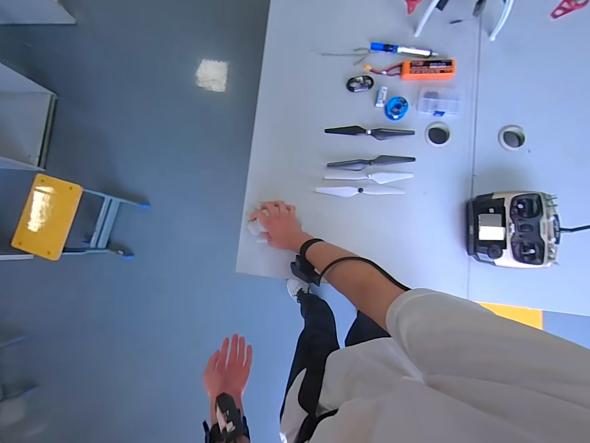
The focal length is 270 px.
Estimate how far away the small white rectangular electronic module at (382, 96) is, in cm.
73.9
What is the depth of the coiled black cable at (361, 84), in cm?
75.4
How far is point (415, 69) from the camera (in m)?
0.72
